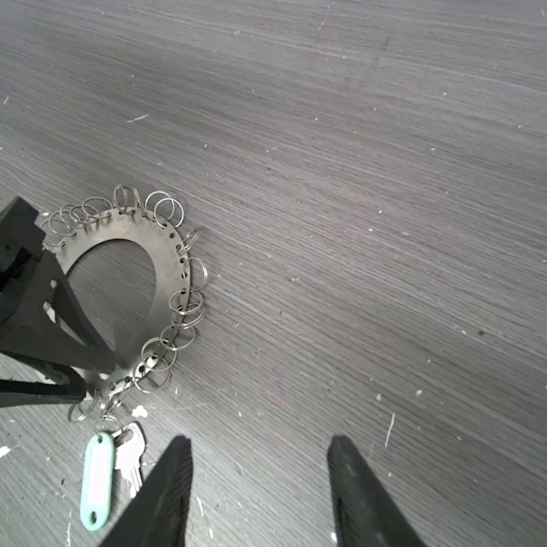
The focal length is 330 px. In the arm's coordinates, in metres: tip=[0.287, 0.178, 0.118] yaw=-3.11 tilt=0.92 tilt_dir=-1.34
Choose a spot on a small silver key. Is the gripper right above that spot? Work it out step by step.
Small silver key: pixel (130, 451)
Spot straight below the gripper: (306, 436)
Error right in the image ≈ -0.110 m
Error up in the image ≈ -0.007 m
Image right, in the arm's axes = (cos(yaw), sin(yaw)) = (cos(-3.11), sin(-3.11)) = (-1.000, -0.032)
Image up, in the arm's axes = (-sin(yaw), cos(yaw)) = (0.032, -1.000)
Move = error right · image right + error up · image up = -0.110 · (-1.000, -0.032) + (-0.007) · (0.032, -1.000) = (0.110, 0.011) m
Target = tip + move = (0.287, 0.178) + (0.110, 0.011) = (0.397, 0.189) m
Distance to move = √(0.110² + 0.011²) = 0.111 m
Lined up (within 0.02 m)? 0.111 ≥ 0.02, so no
